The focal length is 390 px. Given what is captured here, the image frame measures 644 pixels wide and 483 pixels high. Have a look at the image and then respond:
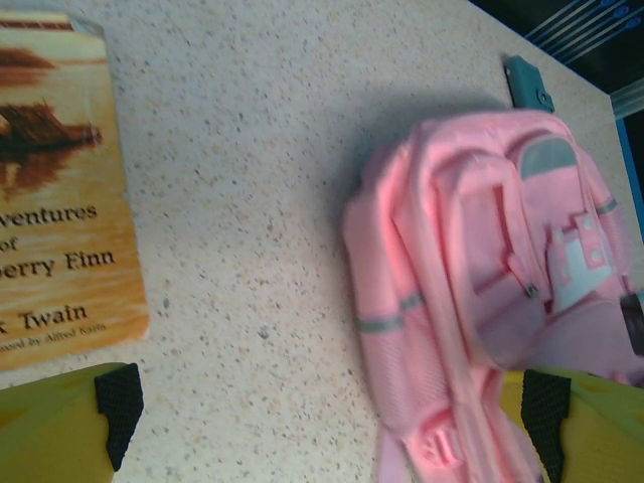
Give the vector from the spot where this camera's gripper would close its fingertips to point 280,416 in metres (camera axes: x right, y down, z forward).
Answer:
(-0.028, 0.077, 0.154)

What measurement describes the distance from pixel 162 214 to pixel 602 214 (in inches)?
17.88

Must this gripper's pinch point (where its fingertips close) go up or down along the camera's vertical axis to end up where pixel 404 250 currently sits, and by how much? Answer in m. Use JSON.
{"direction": "up", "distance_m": 0.028}

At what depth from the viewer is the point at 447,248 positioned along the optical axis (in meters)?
0.272

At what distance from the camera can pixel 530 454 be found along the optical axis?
0.277 m

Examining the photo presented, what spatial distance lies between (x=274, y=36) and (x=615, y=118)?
0.695 m

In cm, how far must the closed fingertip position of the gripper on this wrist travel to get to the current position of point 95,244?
15.3

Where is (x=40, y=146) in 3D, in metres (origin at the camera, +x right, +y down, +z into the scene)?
(-0.138, -0.046, 0.190)

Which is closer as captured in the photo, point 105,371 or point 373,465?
point 105,371

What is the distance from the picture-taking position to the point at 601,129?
25.12 inches

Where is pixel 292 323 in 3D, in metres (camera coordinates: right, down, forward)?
(-0.020, 0.056, 0.266)

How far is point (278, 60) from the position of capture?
1.025ft

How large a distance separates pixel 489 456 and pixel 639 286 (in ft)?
1.553

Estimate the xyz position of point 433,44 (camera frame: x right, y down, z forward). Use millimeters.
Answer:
(124, -219, 434)

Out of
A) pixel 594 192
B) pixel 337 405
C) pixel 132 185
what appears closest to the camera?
pixel 132 185

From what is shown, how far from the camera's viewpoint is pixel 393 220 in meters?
0.262

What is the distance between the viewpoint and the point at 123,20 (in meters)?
0.252

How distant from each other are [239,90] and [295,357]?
0.642 feet

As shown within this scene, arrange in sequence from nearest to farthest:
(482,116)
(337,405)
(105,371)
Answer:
1. (105,371)
2. (337,405)
3. (482,116)

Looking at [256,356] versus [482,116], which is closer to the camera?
[256,356]

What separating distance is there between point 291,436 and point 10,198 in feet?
0.665

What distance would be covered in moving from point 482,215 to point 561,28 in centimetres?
45.7

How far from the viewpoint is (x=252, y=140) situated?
283 millimetres

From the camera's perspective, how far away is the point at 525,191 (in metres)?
0.347

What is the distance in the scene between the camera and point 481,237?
1.012 feet

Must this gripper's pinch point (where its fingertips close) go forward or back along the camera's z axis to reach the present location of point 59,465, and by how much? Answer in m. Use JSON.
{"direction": "back", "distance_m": 0.024}

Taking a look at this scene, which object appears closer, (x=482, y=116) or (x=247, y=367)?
(x=247, y=367)
